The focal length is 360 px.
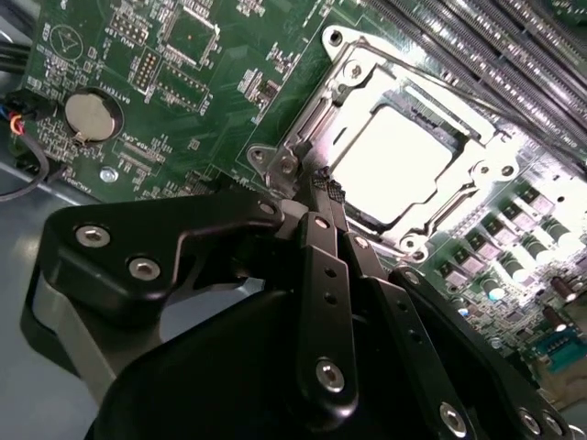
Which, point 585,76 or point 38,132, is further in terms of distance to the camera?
point 38,132

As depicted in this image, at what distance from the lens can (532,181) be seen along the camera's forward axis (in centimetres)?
16.1

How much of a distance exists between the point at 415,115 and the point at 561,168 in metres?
0.072

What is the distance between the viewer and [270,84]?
14.3 centimetres

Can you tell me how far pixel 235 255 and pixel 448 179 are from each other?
0.330 feet

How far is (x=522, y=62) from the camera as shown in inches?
5.26

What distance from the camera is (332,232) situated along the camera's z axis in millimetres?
118

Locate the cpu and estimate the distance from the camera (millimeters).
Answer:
(394, 160), 150 millimeters

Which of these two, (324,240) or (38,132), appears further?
(38,132)

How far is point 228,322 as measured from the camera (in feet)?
0.245

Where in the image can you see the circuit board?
(184, 82)

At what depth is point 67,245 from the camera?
6.7 cm

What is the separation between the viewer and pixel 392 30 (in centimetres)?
13.1

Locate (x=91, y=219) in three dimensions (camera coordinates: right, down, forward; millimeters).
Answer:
(-42, 0, 76)

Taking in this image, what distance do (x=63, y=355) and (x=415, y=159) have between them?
135 mm

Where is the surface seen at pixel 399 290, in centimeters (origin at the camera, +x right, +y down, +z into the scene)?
(3.0, 2.0, 10.0)

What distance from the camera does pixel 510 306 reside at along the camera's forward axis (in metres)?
0.199

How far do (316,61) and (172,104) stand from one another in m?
0.061

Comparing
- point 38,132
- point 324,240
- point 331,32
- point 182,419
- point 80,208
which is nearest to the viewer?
point 182,419
